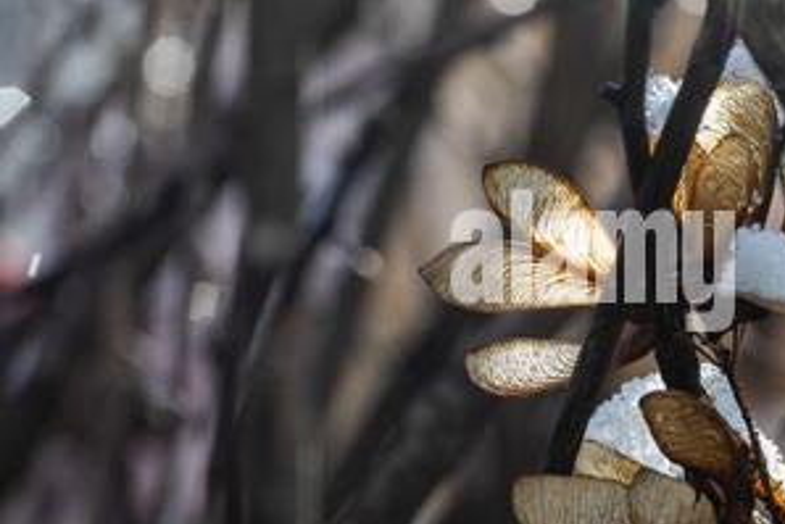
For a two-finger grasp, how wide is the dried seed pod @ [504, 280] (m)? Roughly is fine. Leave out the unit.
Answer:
0.01
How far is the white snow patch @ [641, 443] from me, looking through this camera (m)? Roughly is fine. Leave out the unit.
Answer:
0.46
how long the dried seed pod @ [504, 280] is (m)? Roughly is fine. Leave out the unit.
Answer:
0.03
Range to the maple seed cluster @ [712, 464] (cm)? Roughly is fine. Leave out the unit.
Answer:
43
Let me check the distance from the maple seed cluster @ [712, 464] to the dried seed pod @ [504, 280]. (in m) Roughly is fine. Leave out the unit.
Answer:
0.05
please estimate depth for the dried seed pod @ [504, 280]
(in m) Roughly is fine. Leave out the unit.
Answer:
0.45
